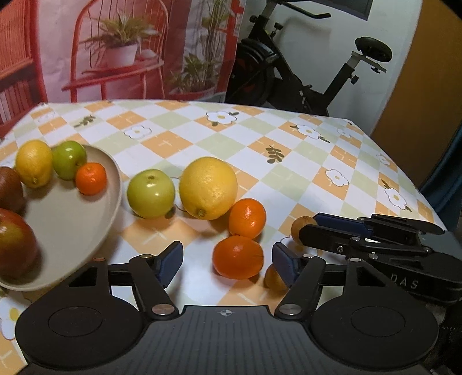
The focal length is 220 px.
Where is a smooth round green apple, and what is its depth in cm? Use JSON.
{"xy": [151, 193], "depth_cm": 18.3}
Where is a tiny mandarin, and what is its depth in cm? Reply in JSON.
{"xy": [91, 178], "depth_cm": 19.2}
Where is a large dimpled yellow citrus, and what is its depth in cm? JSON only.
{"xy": [208, 187], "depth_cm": 18.6}
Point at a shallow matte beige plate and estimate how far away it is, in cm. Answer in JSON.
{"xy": [74, 231], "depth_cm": 17.0}
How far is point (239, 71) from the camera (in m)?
1.223
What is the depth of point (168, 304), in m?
0.062
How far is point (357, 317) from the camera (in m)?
0.048
